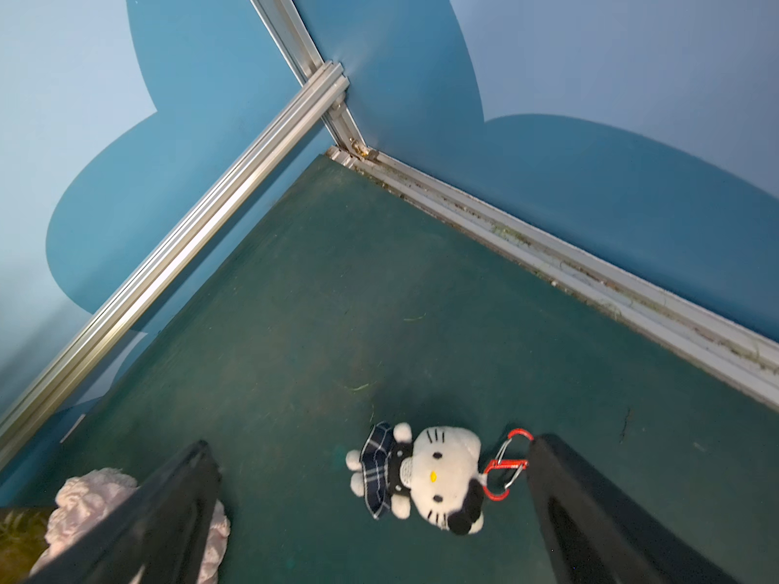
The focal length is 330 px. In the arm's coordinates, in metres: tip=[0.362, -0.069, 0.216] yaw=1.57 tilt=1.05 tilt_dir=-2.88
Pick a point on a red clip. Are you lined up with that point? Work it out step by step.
Red clip: pixel (506, 462)
Where the gripper would land if it went straight down: (471, 476)
Gap right in the image ≈ 0.024 m
Gap up in the image ≈ 0.009 m
Image right, in the arm's axes = (cos(yaw), sin(yaw)) = (cos(1.57), sin(1.57)) = (0.001, 1.000)
Image up, in the arm's axes = (-sin(yaw), cos(yaw)) = (-1.000, 0.001)
Move = gap right × image right + gap up × image up = 0.024 × (0.001, 1.000) + 0.009 × (-1.000, 0.001) = (-0.009, 0.024) m
Target = tip + move = (0.362, -0.069) + (-0.009, 0.024) = (0.353, -0.045) m
Length of the move = √((-0.009)² + 0.024²) = 0.026 m
Lined up (within 0.02 m)? 0.026 ≥ 0.02, so no
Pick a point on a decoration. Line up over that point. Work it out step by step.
Decoration: pixel (432, 476)
Where the gripper would land if it went straight down: (471, 476)
Gap right in the image ≈ -0.026 m
Gap up in the image ≈ 0.000 m
Image right, in the arm's axes = (cos(yaw), sin(yaw)) = (cos(1.57), sin(1.57)) = (0.001, 1.000)
Image up, in the arm's axes = (-sin(yaw), cos(yaw)) = (-1.000, 0.001)
Move = gap right × image right + gap up × image up = -0.026 × (0.001, 1.000) + 0.000 × (-1.000, 0.001) = (0.000, -0.026) m
Target = tip + move = (0.362, -0.069) + (0.000, -0.026) = (0.362, -0.095) m
Length of the move = √(0.000² + (-0.026)²) = 0.026 m
Already lined up (within 0.02 m)? 0.026 ≥ 0.02, so no
